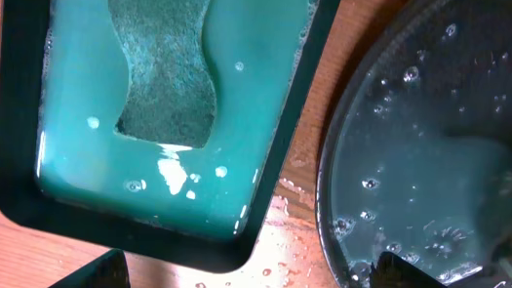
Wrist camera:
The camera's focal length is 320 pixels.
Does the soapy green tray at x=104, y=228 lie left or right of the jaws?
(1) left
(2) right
(1) left
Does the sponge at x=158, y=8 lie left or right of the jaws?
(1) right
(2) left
(2) left
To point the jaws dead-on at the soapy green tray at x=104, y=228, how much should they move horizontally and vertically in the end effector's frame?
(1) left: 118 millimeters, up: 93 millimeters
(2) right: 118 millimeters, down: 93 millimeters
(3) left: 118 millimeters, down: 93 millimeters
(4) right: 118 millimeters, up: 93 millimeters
(3) left: 118 millimeters, down: 93 millimeters
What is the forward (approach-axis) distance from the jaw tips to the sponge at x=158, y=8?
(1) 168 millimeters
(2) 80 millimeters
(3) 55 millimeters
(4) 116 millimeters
(1) 168 millimeters
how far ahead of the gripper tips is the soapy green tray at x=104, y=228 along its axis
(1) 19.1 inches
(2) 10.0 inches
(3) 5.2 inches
(3) 5.2 inches
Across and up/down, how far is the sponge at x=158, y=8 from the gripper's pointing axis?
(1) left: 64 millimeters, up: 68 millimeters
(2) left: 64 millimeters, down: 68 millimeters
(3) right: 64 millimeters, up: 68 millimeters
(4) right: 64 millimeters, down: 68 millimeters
(1) left: 64 millimeters, up: 68 millimeters
